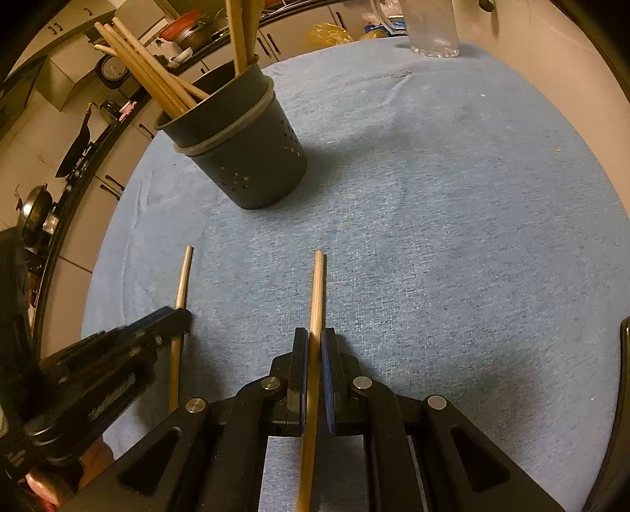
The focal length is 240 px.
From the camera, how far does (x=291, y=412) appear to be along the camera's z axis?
0.219 ft

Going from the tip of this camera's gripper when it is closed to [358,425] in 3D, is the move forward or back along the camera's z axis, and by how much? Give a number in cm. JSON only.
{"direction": "back", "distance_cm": 6.6}

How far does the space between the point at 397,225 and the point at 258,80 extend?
122 millimetres

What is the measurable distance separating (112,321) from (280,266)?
0.24 meters

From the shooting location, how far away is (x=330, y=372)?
85 mm

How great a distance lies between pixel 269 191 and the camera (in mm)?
166

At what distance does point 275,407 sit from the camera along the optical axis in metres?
0.07

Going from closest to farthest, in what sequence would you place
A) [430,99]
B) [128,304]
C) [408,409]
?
1. [408,409]
2. [430,99]
3. [128,304]

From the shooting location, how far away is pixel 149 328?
13.2 cm

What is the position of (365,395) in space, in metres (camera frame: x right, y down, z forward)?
(0.018, 0.040, 0.071)

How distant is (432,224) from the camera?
131 mm

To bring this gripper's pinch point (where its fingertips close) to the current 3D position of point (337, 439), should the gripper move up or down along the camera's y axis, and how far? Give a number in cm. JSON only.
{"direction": "down", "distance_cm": 5.3}

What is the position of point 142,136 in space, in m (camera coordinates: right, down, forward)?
(-0.894, -0.727, 0.905)

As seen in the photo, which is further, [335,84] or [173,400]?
[335,84]

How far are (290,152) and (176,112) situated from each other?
0.09 meters

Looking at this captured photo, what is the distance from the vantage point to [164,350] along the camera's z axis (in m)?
0.17

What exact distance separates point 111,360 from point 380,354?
0.14 meters

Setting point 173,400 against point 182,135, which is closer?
point 182,135

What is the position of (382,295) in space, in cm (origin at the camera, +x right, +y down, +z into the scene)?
(3.9, 1.3, 12.8)

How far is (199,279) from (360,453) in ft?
0.55

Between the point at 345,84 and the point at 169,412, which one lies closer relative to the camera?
the point at 169,412

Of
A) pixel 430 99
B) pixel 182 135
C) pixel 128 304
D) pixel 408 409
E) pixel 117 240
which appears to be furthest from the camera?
pixel 117 240

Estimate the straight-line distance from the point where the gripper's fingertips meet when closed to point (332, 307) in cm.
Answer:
2.2

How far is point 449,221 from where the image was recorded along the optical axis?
5.03 inches

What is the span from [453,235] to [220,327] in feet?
0.53

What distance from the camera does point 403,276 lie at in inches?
5.02

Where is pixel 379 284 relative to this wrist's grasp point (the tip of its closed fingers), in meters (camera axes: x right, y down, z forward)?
(0.038, -0.030, 0.002)
